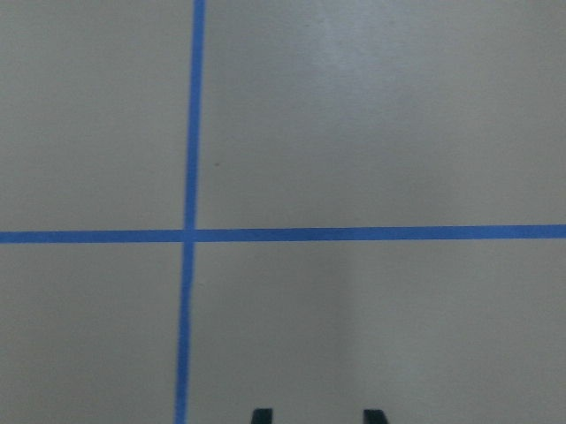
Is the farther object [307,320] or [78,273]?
[78,273]

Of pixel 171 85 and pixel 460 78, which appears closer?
pixel 460 78

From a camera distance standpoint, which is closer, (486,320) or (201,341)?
(486,320)

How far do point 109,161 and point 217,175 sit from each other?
0.091m

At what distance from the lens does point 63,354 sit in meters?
0.328

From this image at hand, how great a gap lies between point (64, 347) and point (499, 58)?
0.401 meters

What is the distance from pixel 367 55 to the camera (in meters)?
0.308

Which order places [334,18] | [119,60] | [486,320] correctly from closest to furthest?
1. [486,320]
2. [334,18]
3. [119,60]

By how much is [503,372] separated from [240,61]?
0.300 meters

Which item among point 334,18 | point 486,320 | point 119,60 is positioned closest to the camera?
point 486,320

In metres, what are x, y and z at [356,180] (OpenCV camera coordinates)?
(0.055, -0.022, 0.305)

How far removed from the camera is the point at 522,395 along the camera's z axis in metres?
0.285

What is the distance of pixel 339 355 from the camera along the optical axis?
0.302 metres

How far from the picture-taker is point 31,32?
344 millimetres

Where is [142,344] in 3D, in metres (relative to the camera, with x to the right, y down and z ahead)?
(-0.110, 0.106, 0.320)

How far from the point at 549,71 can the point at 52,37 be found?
15.37 inches

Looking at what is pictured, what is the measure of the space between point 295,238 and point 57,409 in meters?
0.236

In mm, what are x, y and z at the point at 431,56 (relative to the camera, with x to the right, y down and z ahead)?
(109, -114, 302)

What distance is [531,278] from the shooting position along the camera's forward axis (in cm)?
28.7

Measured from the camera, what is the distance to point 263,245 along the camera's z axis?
312 mm

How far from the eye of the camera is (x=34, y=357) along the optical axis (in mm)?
330

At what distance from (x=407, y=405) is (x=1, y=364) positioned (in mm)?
324

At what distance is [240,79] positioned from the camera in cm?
31.9
